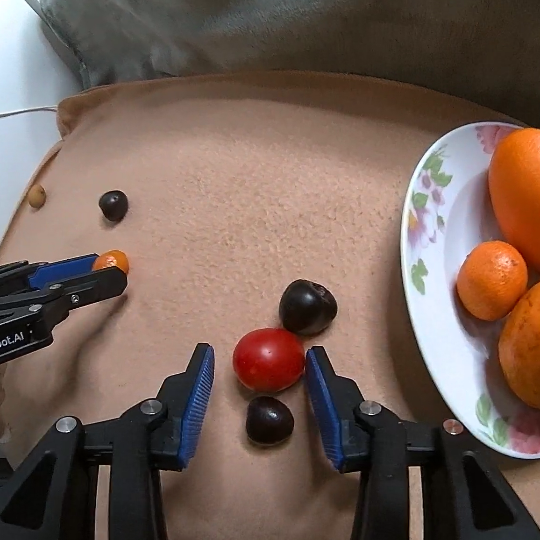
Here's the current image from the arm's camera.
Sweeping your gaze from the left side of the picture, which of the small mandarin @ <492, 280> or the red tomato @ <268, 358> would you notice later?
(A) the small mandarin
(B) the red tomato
(A)
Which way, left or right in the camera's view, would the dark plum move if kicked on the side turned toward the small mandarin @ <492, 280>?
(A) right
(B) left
(B)
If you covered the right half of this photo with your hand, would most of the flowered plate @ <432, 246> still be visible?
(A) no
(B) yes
(A)
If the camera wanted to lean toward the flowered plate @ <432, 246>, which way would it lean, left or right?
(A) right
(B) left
(A)
